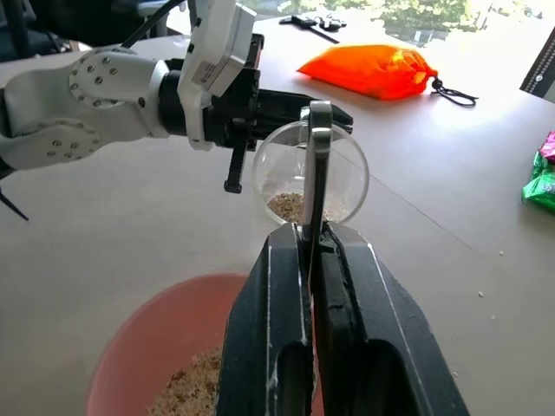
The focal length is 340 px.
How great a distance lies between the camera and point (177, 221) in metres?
0.321

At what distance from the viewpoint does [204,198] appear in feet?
1.124

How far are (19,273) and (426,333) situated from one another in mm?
316

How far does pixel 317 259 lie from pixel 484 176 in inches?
15.94

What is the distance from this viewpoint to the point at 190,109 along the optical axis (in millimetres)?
216

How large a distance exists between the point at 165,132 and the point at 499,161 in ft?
1.334

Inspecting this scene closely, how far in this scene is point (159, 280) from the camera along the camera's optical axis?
27.4cm

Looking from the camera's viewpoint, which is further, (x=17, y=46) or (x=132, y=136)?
(x=17, y=46)

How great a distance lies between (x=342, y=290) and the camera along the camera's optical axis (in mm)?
67

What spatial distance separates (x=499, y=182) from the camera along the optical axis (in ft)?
1.307

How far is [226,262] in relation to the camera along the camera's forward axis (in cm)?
29.0

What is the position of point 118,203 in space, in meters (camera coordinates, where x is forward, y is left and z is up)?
(0.332, 0.160, 0.010)

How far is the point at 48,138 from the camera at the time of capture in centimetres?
22.9

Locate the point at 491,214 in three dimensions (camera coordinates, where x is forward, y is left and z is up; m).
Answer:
(0.355, -0.219, -0.001)

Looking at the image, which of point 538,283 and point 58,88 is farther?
point 538,283

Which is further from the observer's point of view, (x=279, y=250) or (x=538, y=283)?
(x=538, y=283)

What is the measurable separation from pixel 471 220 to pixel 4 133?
40.3 cm
